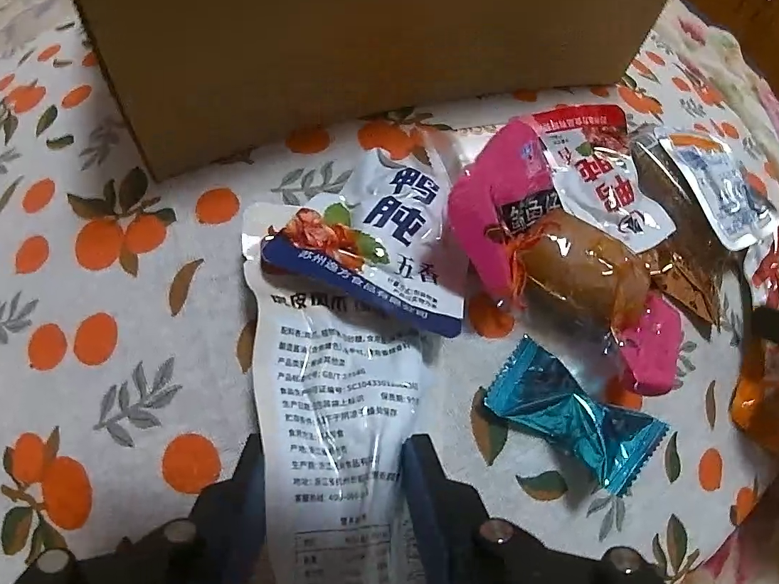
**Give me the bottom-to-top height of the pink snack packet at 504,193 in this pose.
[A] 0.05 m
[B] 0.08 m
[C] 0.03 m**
[A] 0.05 m

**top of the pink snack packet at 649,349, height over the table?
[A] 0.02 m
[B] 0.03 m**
[B] 0.03 m

